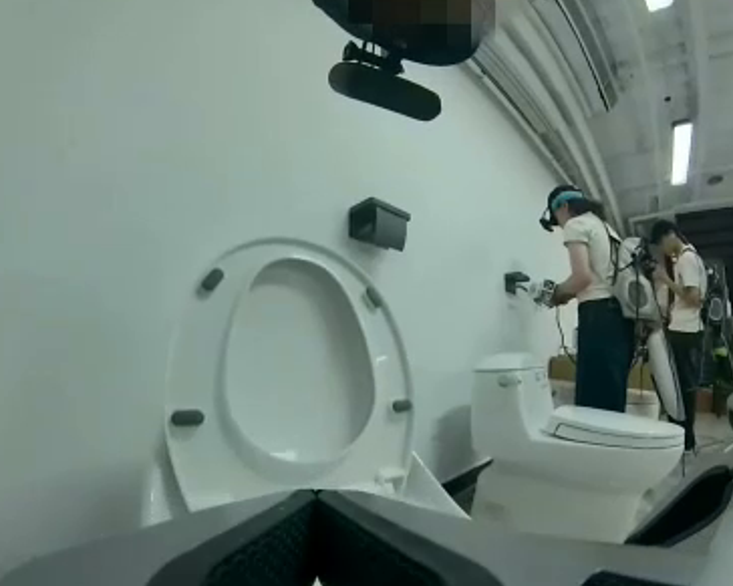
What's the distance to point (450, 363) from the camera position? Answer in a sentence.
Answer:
The z-distance from the camera to point (450, 363) is 113.3 centimeters.
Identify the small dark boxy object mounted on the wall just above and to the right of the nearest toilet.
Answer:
It looks like a toilet paper holder.
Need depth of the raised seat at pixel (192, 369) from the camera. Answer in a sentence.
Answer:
The range from the camera to the raised seat at pixel (192, 369) is 29.3 centimeters.
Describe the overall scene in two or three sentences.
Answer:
Two white toilets stand along a pale wall, the nearer one with its seat up and the farther one with its lid down. Dark holders are mounted on the wall near them. On the right, two people in light shirts and dark trousers stand in the background, the nearer one wearing a headset and handling something by the wall.
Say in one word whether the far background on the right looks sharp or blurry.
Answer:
Blurry
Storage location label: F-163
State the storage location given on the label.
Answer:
Location F-163
